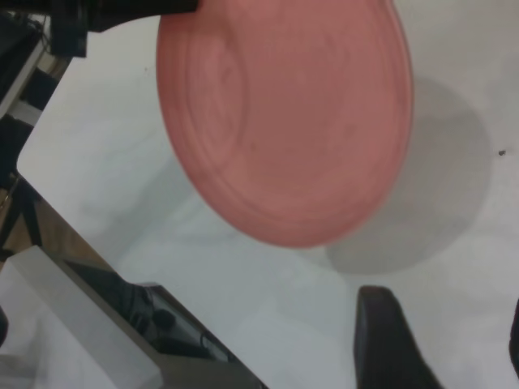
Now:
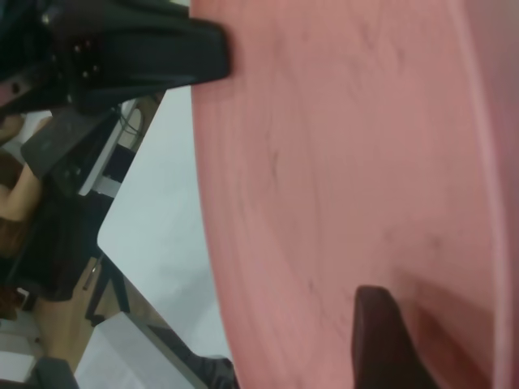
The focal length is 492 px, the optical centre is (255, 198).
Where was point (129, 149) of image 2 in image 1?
[48, 74]
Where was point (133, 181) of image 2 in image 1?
[59, 104]
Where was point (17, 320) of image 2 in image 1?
out of view
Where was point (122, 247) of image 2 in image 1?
[45, 173]
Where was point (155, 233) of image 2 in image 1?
[83, 161]
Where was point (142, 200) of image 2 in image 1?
[69, 125]
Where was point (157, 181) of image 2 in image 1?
[87, 106]
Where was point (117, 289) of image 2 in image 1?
[28, 223]
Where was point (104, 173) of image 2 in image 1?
[20, 98]
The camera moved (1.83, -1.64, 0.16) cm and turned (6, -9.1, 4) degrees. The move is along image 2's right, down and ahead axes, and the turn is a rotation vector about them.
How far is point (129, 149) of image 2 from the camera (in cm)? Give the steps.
In image 1: (48, 74)
Lens distortion: small
Corrected for the turn = (48, 74) rotated by (-6, 9.1, -4) degrees = (132, 144)
Parallax in y = 144 − 149 = -5 px, too small to triangulate
Depth ≈ 174.3 cm
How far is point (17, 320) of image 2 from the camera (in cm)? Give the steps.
In image 1: out of view, so can't triangulate
Depth ≈ 289.3 cm
